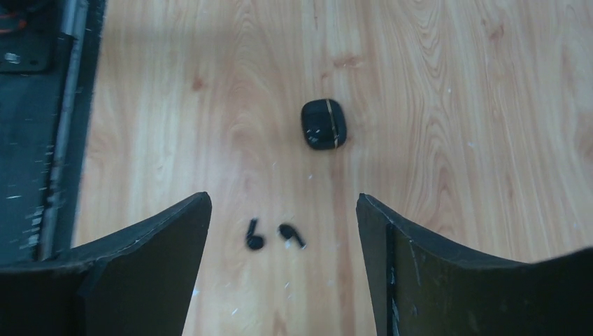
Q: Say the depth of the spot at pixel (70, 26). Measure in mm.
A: 349
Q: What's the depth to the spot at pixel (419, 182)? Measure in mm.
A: 309
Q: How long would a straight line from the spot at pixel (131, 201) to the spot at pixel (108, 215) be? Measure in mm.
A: 26
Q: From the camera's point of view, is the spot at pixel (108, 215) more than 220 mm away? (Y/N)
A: Y
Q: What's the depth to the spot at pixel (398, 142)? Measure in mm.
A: 319
